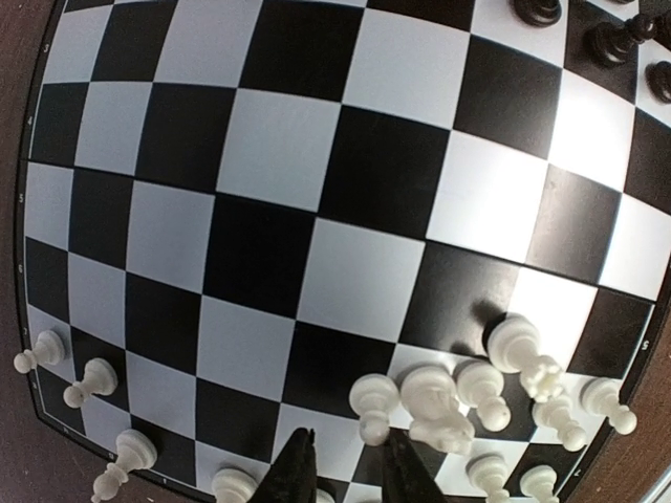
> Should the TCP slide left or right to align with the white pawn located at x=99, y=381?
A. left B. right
A. left
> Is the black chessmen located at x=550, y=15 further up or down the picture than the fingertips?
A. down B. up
B. up
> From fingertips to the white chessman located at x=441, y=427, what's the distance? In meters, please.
0.028 meters.
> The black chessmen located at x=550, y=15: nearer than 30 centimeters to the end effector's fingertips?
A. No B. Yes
B. Yes
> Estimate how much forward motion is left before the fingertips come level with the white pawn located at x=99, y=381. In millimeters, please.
16 millimeters.
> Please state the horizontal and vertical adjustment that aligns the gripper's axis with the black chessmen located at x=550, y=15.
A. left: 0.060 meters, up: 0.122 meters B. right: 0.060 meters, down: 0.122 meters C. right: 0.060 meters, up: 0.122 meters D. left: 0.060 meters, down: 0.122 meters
C. right: 0.060 meters, up: 0.122 meters
